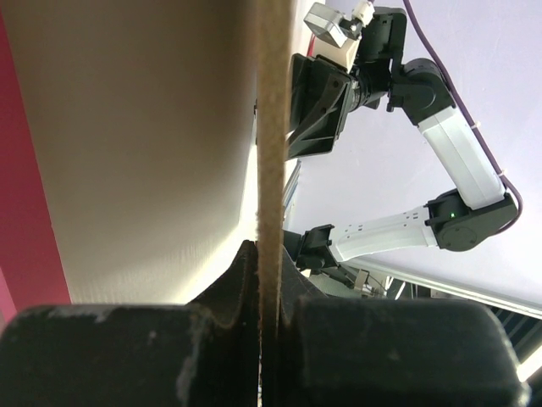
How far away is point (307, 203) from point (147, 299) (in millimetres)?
818

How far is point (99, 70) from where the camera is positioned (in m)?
0.140

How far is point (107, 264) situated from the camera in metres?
0.185

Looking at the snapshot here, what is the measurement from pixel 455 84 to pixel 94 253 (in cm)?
81.3

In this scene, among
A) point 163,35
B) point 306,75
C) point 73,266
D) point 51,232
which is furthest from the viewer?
point 306,75

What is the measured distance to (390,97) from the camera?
447mm

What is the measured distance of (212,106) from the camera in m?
0.270

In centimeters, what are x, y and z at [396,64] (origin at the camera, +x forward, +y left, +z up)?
(43.0, -16.3, 18.4)

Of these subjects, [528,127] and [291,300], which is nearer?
[291,300]

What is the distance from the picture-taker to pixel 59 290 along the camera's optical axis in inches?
5.06

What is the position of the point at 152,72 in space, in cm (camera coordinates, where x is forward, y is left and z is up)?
(17.9, 6.5, 7.2)

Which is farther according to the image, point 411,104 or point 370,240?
point 370,240

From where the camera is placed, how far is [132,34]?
0.509ft

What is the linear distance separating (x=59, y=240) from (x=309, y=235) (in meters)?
0.592

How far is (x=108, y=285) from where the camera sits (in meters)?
0.191

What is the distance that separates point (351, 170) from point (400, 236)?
369 millimetres

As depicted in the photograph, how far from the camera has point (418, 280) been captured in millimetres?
1032
